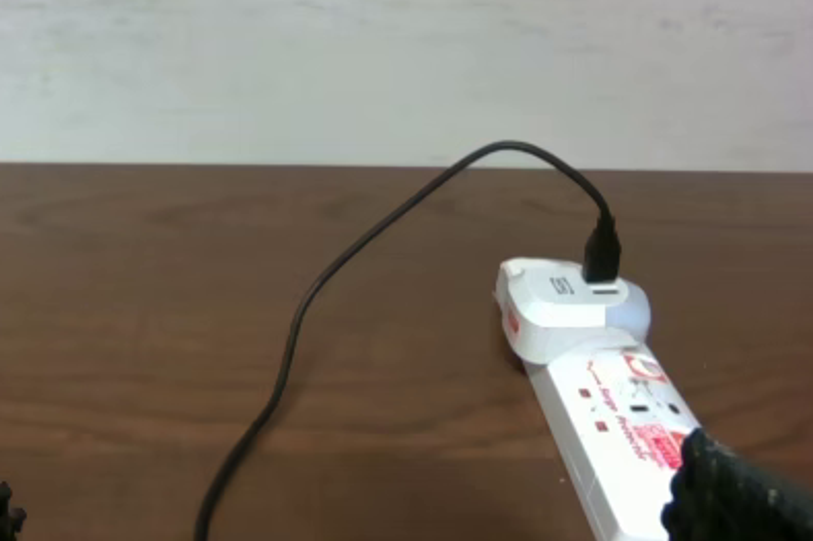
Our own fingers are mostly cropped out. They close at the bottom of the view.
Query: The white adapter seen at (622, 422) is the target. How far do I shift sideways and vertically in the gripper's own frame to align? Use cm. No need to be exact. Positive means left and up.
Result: (-14, -12)
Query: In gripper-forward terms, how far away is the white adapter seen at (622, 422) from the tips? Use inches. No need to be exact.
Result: 7
